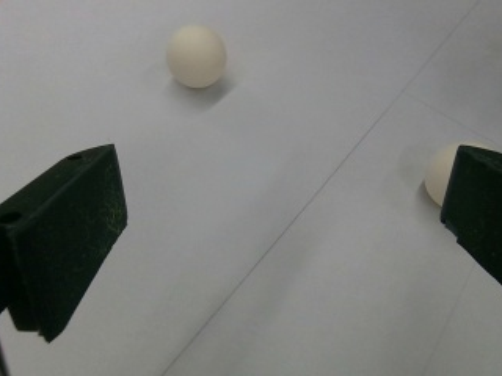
Direction check: does moving the smooth cream ball near (196,47) to the white ball near (438,171) mean going left or right in the image?
right
Does the smooth cream ball near (196,47) have a width larger than 2 cm? (Y/N)
Y
Determine whether the smooth cream ball near (196,47) is down or up from the white ball near (438,171) in the image.
up
